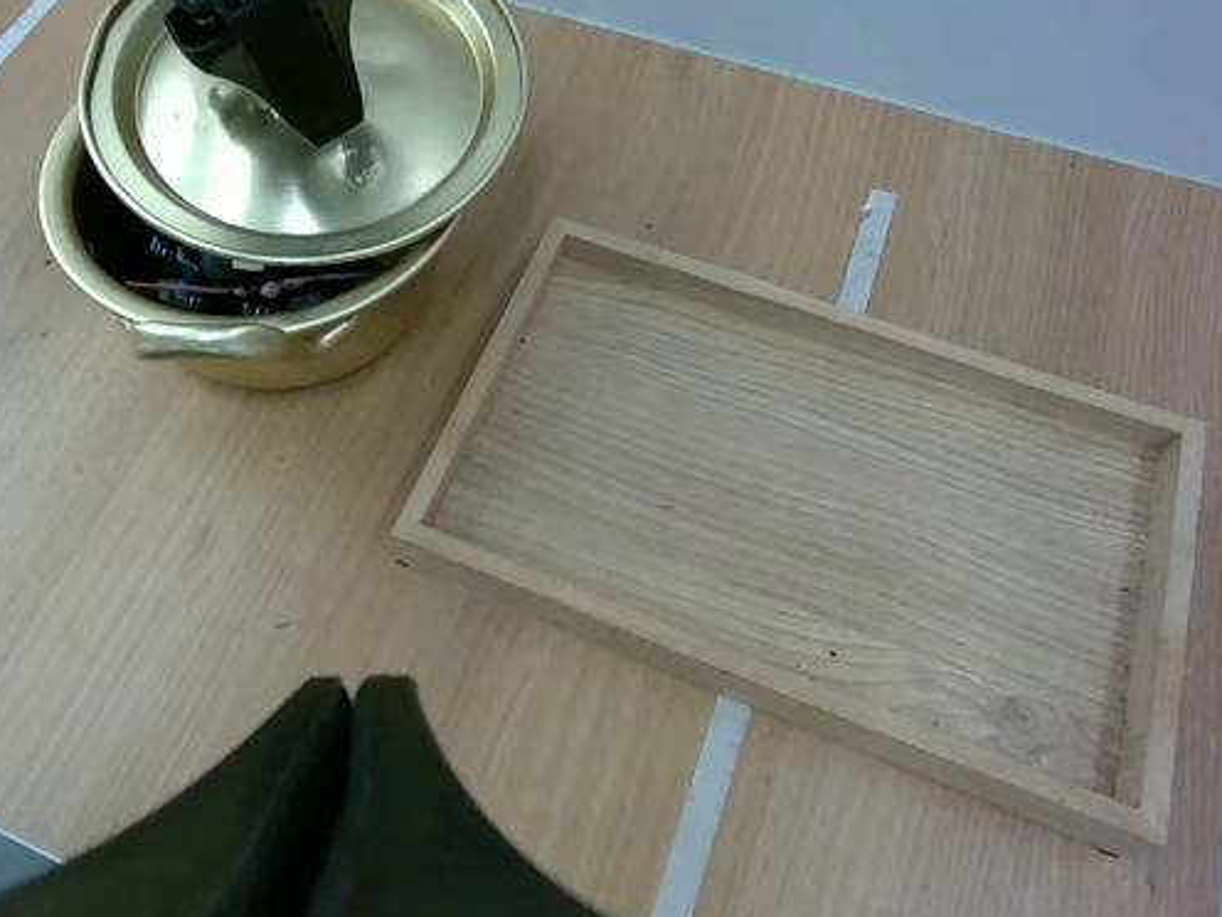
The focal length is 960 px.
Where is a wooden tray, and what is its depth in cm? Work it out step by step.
Position in the image: (878, 531)
Edge pixels: (481, 363), (1182, 648)
Size in pixels = √((1182 - 481)² + (648 - 363)²) = 757 px
Real size ≈ 26.0 cm
Depth = focal length × real size / size in pixels = 960 × 26.0 / 757 = 33.0 cm
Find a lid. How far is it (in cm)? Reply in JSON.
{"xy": [188, 144], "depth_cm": 34.2}
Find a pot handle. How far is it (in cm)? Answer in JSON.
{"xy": [242, 341], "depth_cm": 30.3}
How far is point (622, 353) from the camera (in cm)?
39.0
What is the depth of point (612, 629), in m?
0.330
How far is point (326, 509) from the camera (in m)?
0.372
